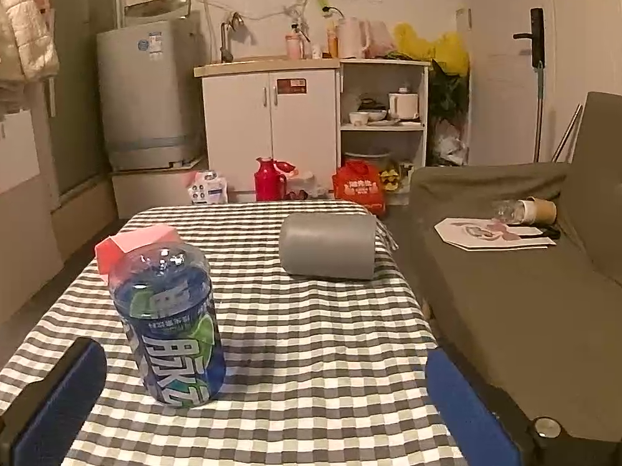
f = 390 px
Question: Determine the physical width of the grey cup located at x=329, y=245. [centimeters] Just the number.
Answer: 7.0

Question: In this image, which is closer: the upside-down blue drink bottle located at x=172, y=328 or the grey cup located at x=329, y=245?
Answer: upside-down blue drink bottle

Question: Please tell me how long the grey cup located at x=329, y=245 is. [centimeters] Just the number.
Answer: 10.1

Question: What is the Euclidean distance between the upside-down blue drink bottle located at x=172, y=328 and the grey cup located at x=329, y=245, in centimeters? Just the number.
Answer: 21.2

